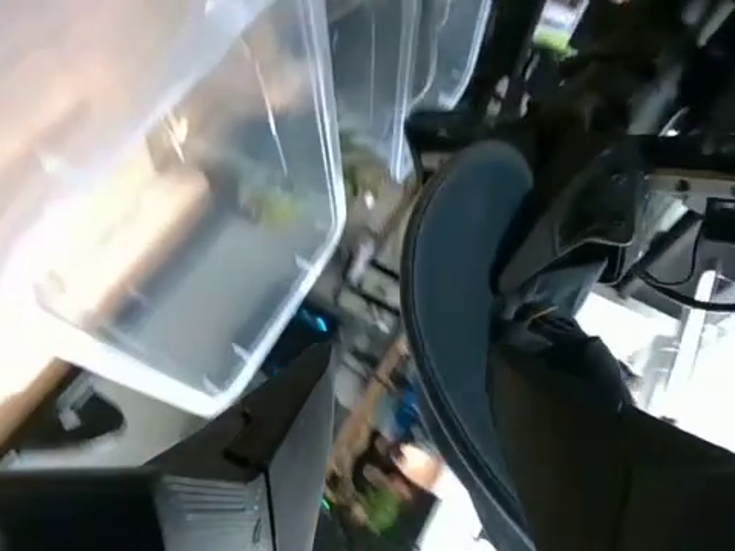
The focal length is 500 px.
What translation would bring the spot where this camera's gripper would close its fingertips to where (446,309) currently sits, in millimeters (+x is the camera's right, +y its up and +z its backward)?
(17, 6, -70)

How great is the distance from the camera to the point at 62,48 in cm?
28.7

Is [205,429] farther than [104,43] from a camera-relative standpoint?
No

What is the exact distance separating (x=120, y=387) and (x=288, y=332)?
263.7 centimetres

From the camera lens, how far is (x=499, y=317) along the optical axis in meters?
0.20

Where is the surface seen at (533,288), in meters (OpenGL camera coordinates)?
(0.071, -0.006, -0.210)

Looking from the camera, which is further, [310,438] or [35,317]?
[35,317]

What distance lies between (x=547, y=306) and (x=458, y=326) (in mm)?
59

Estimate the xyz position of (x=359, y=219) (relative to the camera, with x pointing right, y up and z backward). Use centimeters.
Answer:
(-6.6, 44.9, -398.0)

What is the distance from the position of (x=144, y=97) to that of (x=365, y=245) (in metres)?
3.94

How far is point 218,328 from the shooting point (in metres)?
0.40

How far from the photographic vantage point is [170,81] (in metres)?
0.18

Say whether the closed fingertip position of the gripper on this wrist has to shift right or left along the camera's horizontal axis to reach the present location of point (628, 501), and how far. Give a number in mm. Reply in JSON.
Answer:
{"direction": "right", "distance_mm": 19}

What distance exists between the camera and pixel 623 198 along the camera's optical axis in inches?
8.24

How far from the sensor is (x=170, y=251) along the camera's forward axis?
1.509 feet

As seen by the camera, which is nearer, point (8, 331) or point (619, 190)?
point (619, 190)

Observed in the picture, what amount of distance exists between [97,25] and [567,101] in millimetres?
277

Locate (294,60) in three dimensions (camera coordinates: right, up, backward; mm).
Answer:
(-36, 108, -248)

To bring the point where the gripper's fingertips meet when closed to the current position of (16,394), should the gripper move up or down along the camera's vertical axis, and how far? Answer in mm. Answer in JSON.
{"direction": "down", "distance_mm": 75}

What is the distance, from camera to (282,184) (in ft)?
1.22

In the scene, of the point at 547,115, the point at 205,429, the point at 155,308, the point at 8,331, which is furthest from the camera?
the point at 155,308

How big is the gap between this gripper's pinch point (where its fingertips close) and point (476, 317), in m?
0.09

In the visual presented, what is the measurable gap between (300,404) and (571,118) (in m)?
0.21

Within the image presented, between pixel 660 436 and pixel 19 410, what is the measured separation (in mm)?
474

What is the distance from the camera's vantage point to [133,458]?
0.49 m

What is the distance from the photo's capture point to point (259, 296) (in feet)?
1.33

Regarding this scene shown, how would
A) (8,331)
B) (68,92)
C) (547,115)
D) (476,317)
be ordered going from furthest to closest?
(8,331)
(68,92)
(547,115)
(476,317)
